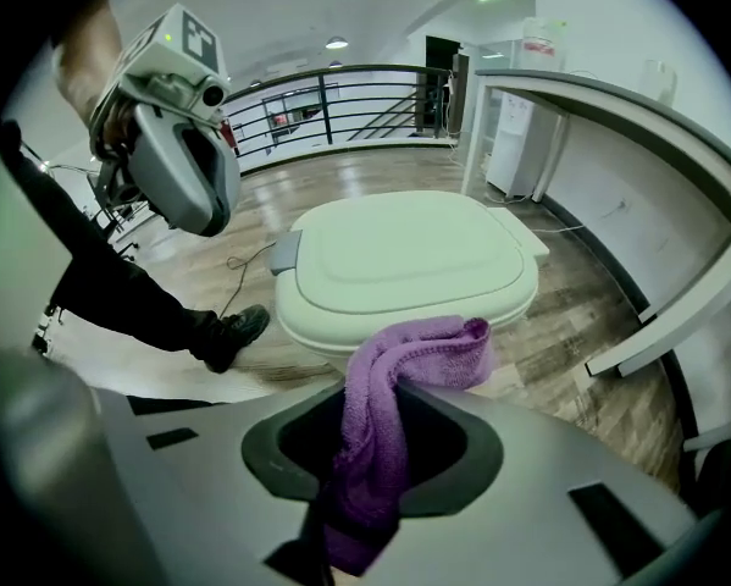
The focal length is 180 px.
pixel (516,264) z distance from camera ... 5.8 in
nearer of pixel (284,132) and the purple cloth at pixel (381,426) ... The purple cloth at pixel (381,426)
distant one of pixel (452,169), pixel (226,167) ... Pixel (452,169)
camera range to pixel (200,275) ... 32.5 in
